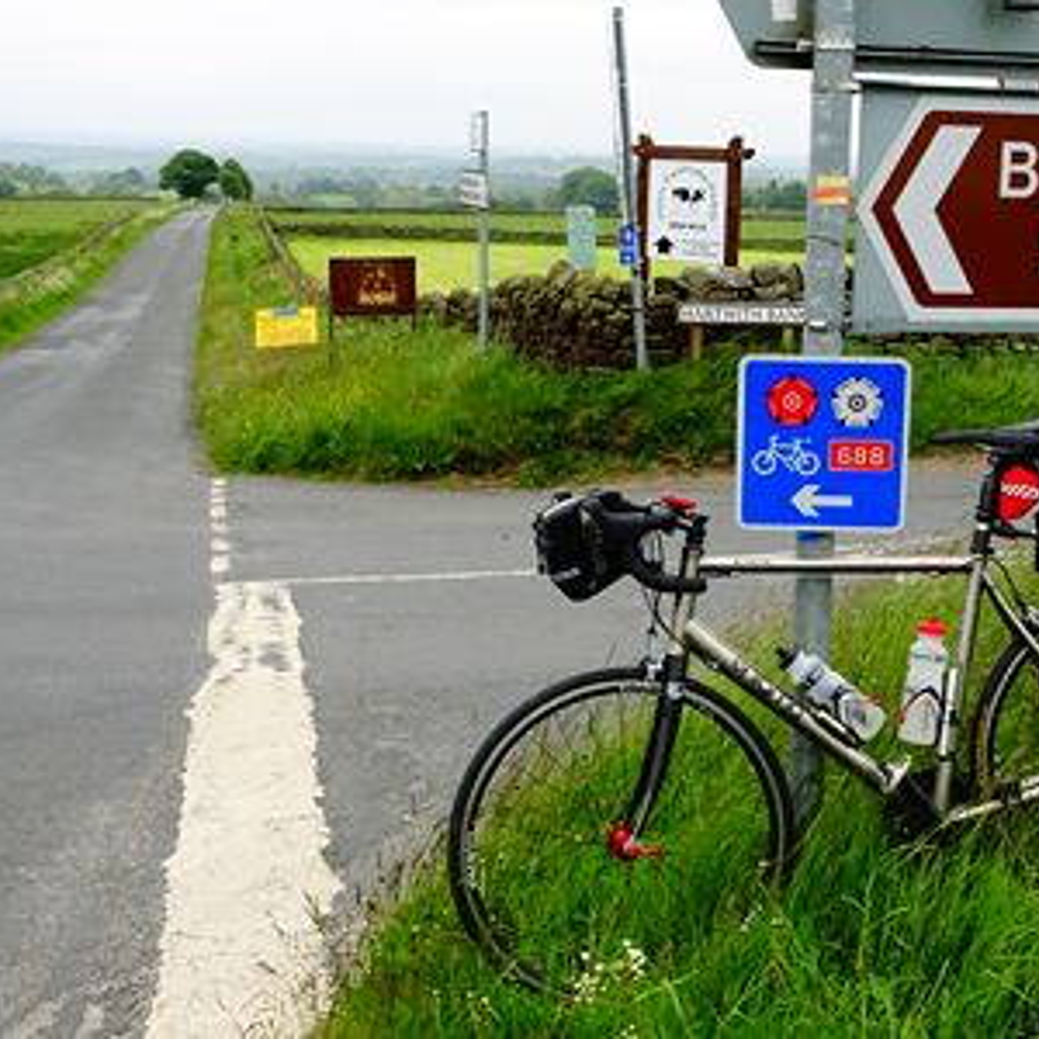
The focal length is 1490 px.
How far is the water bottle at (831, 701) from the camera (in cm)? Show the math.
Endpoints: (777, 651), (881, 731)
Actual size ≈ 28.6 cm
Size in the image = sqrt((881 - 777)^2 + (731 - 651)^2) = 131 px
Depth = focal length * actual size / size in the image = 1490 * 28.6 / 131 = 325.3 cm
